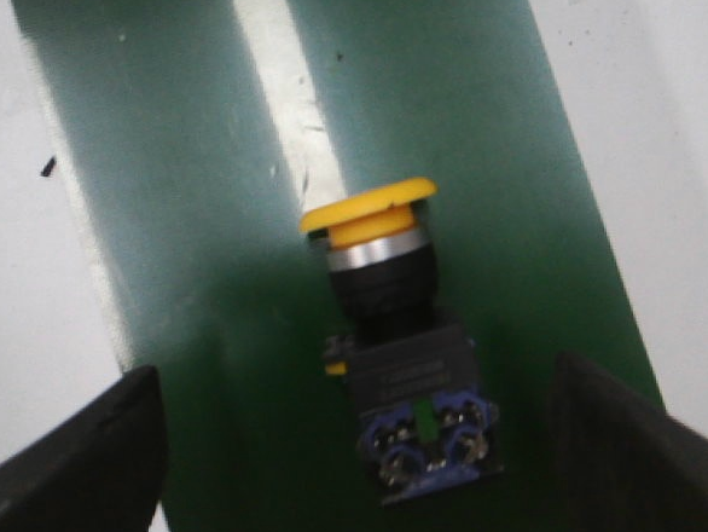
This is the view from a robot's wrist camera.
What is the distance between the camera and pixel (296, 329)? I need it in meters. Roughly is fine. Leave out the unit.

0.17

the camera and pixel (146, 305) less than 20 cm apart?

Yes

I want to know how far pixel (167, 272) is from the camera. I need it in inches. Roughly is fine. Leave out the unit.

7

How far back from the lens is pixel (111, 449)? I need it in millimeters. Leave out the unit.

94

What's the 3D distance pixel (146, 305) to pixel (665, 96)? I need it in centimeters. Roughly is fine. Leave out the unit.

22

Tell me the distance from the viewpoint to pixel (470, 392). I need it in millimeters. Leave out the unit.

150

